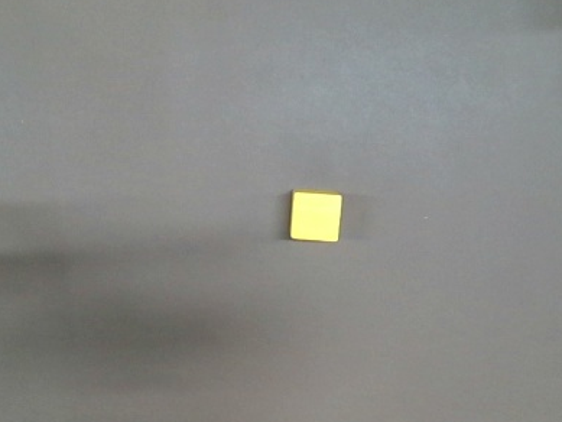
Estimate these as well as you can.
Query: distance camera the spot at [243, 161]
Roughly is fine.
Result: 0.62 m
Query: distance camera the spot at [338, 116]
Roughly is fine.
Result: 0.62 m
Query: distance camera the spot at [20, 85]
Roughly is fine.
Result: 0.61 m
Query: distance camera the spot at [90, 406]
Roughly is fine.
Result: 0.65 m
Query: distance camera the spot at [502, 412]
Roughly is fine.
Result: 0.65 m
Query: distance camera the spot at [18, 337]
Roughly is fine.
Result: 0.64 m
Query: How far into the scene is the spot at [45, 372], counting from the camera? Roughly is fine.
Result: 0.65 m
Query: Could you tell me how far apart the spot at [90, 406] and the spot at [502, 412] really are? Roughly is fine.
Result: 0.50 m
